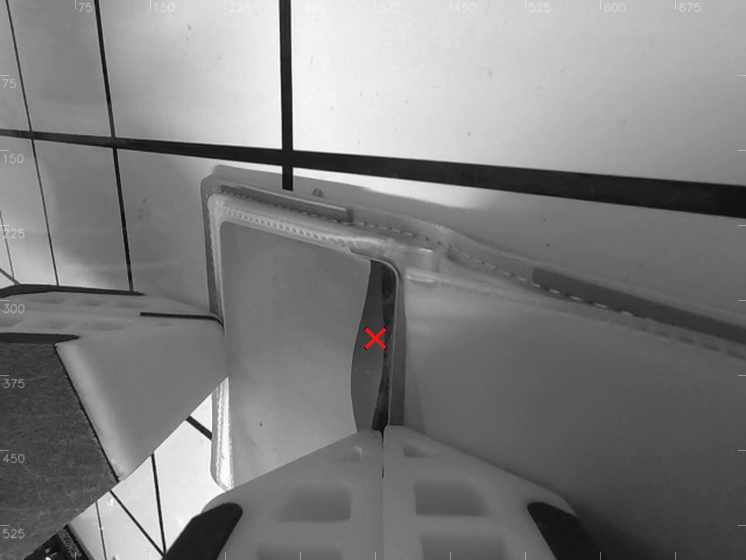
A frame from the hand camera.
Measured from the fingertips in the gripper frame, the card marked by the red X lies 0.1 cm left, 2.1 cm up and 1.1 cm forward.
